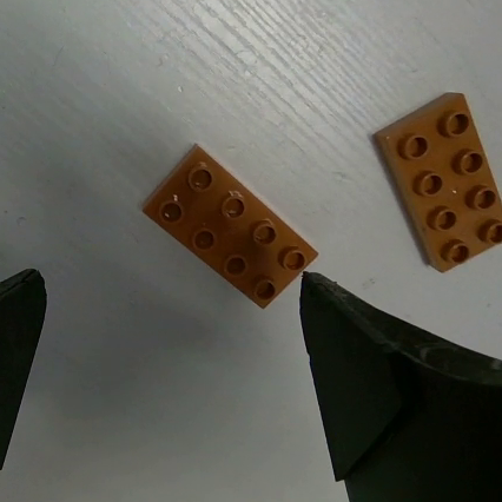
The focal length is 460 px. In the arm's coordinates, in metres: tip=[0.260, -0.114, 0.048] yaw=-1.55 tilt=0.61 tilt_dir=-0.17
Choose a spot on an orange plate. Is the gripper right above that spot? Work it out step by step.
Orange plate: pixel (202, 206)
Where the gripper would land: (162, 245)
Offset right in the picture ≈ 0.015 m
Offset up in the picture ≈ 0.018 m
Picture right, in the arm's axes = (cos(yaw), sin(yaw)) = (cos(-1.55), sin(-1.55)) = (0.021, -1.000)
Picture up, in the arm's axes = (-sin(yaw), cos(yaw)) = (1.000, 0.021)
Move = offset right × picture right + offset up × picture up = 0.015 × (0.021, -1.000) + 0.018 × (1.000, 0.021) = (0.018, -0.015) m
Target = tip + move = (0.260, -0.114) + (0.018, -0.015) = (0.278, -0.129) m
Length of the move = √(0.018² + (-0.015)²) = 0.023 m
Lined up (within 0.02 m)? 0.023 ≥ 0.02, so no
